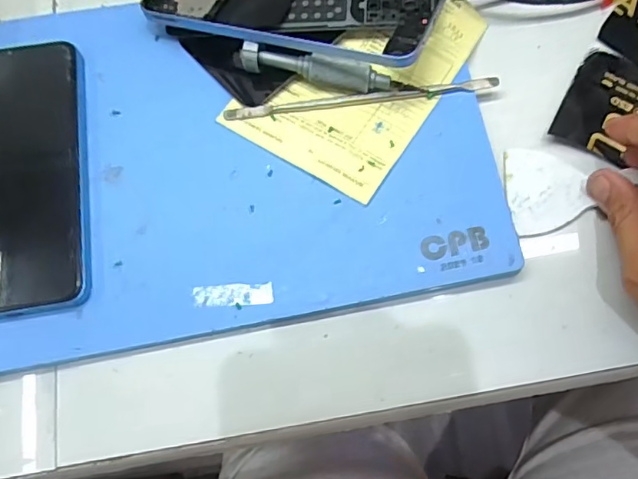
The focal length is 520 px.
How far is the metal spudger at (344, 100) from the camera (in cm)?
31.2
